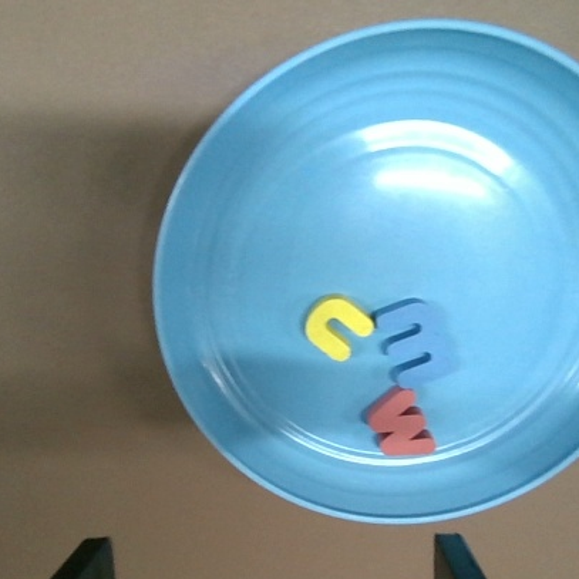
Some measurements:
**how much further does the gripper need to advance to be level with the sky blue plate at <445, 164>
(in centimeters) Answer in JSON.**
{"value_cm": 5.9}

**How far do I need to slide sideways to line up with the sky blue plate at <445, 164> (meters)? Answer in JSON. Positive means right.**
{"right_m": 0.062}

